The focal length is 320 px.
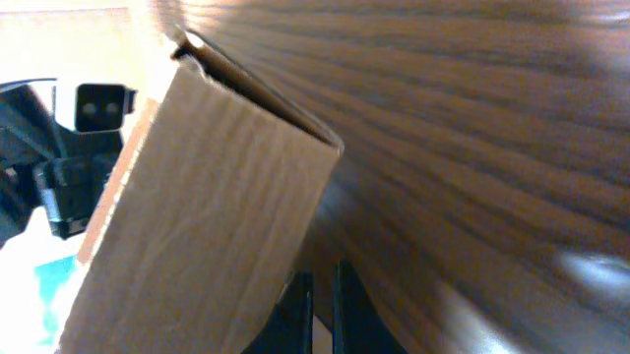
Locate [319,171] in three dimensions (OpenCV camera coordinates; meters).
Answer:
(0.002, -0.001, 0.082)

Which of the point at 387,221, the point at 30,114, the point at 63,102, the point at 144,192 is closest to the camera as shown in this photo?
the point at 144,192

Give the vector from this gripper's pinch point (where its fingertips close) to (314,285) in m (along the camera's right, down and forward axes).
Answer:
(0.001, 0.022, 0.070)

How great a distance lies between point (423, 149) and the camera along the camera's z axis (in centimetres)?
7.4

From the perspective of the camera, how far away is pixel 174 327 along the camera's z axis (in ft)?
0.24

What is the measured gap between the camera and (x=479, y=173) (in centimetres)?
6.3

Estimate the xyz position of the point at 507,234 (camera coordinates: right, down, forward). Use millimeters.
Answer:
(38, 11, 61)

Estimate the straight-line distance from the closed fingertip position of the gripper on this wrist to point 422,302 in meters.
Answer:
0.03

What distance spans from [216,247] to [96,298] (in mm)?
25

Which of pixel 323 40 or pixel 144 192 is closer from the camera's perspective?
pixel 144 192

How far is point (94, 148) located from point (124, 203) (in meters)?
0.27

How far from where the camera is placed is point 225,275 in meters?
0.08

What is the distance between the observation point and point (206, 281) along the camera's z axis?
75mm

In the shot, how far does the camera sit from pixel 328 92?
0.329 feet

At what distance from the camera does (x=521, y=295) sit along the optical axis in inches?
2.46

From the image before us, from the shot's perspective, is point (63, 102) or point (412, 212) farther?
point (63, 102)

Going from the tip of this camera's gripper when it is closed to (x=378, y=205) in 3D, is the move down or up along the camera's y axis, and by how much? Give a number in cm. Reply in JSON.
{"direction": "up", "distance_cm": 2.6}

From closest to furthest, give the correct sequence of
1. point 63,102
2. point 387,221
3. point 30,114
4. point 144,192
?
point 144,192 → point 387,221 → point 63,102 → point 30,114

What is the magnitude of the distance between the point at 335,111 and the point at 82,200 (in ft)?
0.87

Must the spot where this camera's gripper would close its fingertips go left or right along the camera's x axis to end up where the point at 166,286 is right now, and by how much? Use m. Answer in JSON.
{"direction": "left", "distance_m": 0.032}

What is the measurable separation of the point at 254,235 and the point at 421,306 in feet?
0.17

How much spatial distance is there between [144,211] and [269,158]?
2.8 centimetres

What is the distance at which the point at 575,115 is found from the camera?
46 mm

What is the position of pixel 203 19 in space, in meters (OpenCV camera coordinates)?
(-0.068, -0.098, 0.198)

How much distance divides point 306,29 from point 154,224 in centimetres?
7.3

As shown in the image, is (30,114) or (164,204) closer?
(164,204)

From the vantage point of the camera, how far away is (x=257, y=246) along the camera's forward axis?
79 mm
